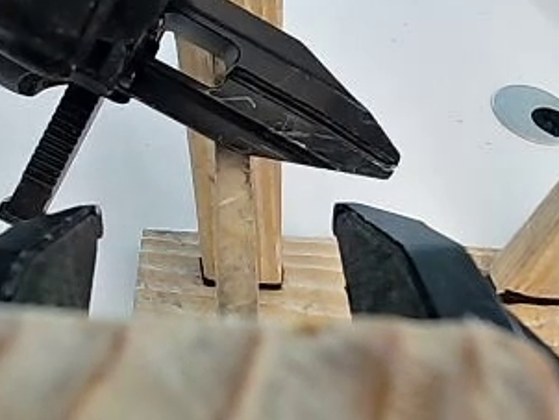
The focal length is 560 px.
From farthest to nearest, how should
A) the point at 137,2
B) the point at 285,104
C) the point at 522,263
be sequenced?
the point at 522,263
the point at 285,104
the point at 137,2

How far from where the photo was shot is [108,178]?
0.31m

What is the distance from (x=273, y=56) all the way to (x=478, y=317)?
94 millimetres

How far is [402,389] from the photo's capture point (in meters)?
0.06

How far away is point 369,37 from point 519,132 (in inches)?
4.87

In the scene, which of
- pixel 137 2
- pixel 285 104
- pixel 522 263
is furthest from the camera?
pixel 522 263

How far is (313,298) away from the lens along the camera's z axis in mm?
273

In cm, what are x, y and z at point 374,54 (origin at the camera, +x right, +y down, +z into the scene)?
(6.7, -11.2, 41.5)

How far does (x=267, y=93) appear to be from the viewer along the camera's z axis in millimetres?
149

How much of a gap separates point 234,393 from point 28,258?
3.7 cm

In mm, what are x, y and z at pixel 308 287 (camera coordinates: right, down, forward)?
(13, 38, 277)

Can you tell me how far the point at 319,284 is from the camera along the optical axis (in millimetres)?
279

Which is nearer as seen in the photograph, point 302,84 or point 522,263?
point 302,84

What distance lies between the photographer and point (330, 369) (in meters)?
0.07

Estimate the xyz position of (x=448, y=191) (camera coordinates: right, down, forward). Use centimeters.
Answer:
(9.8, -1.1, 34.4)

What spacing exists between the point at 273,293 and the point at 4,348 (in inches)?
8.41

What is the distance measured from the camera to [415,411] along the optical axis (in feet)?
0.20

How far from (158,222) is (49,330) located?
233 mm

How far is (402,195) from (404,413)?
0.927 feet

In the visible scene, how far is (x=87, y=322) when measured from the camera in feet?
0.23

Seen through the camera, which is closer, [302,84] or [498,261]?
[302,84]

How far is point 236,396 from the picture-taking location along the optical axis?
0.06 meters

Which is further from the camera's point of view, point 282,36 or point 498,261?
point 498,261
